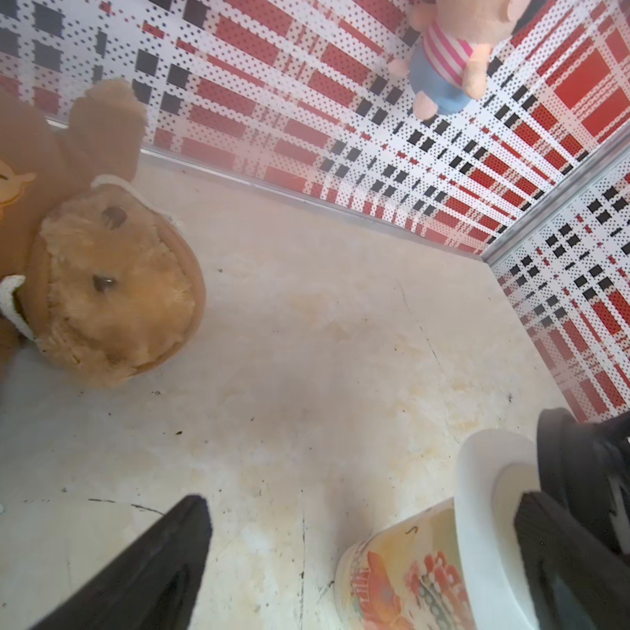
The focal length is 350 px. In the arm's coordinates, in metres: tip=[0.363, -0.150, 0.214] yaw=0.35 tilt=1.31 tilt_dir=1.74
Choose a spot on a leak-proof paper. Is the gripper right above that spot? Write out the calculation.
Leak-proof paper: at (479, 491)
Going straight down, the gripper lands at: (175, 611)
Offset right in the image: about 0.096 m
Offset up in the image: about 0.034 m
Image right, in the arm's axes = (cos(yaw), sin(yaw)) = (cos(0.35), sin(0.35)) = (0.939, 0.343)
Image up, in the arm's axes = (-sin(yaw), cos(yaw)) = (-0.343, 0.939)
Move = offset right * image right + offset up * image up = 0.096 * (0.939, 0.343) + 0.034 * (-0.343, 0.939) = (0.078, 0.065) m
Goal = tip + move = (0.363, -0.150) + (0.078, 0.065) = (0.441, -0.085) m
Distance to move = sqrt(0.078^2 + 0.065^2) = 0.102 m
Lined up (within 0.02 m)? 0.102 >= 0.02, so no
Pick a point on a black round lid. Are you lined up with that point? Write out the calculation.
Black round lid: at (567, 464)
Going straight down, the gripper lands at: (175, 611)
Offset right in the image: about 0.099 m
Offset up in the image: about 0.032 m
Image right, in the arm's axes = (cos(yaw), sin(yaw)) = (cos(0.35), sin(0.35)) = (0.939, 0.343)
Image up, in the arm's axes = (-sin(yaw), cos(yaw)) = (-0.343, 0.939)
Move = offset right * image right + offset up * image up = 0.099 * (0.939, 0.343) + 0.032 * (-0.343, 0.939) = (0.082, 0.064) m
Goal = tip + move = (0.363, -0.150) + (0.082, 0.064) = (0.445, -0.086) m
Distance to move = sqrt(0.082^2 + 0.064^2) = 0.104 m
Lined up (within 0.02 m)? 0.104 >= 0.02, so no
